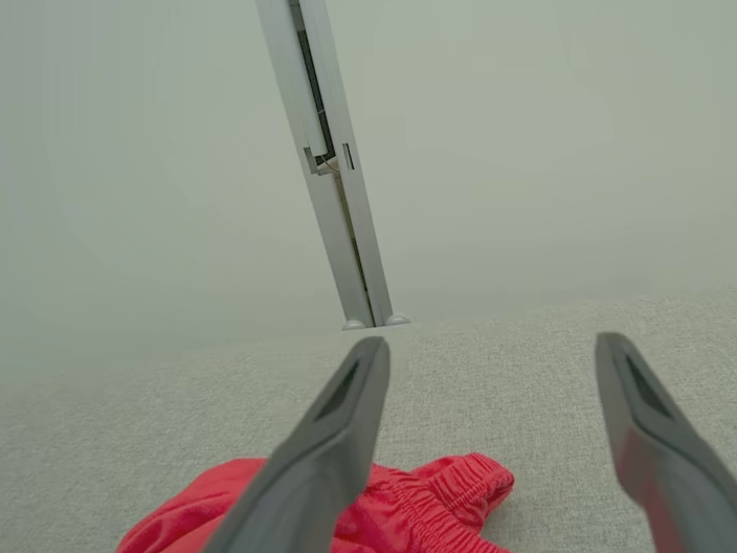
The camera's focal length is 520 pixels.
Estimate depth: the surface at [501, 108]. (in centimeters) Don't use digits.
Sixty-seven centimetres
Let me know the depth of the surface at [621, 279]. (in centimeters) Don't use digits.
Seventy-one centimetres
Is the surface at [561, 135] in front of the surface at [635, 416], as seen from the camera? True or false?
False
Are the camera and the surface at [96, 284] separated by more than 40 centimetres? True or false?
True
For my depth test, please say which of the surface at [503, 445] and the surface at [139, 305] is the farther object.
The surface at [139, 305]
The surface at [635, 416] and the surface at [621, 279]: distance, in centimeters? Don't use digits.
Seventy-one centimetres
